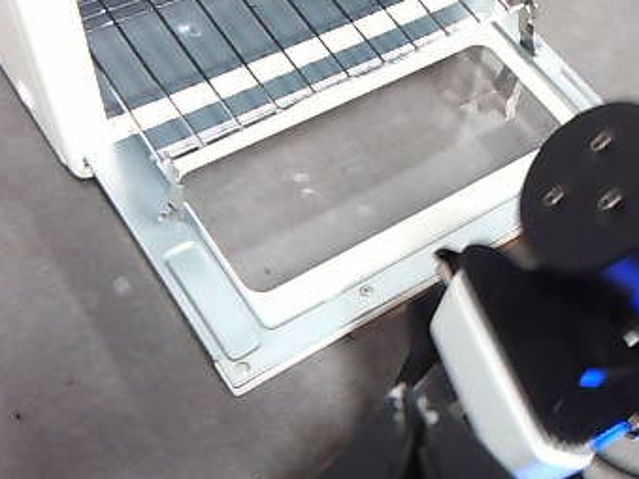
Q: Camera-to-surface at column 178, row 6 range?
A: 58.0 cm
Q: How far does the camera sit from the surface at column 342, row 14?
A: 58.3 cm
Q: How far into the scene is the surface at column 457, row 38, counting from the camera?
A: 54.4 cm
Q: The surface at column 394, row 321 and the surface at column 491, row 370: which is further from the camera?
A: the surface at column 394, row 321
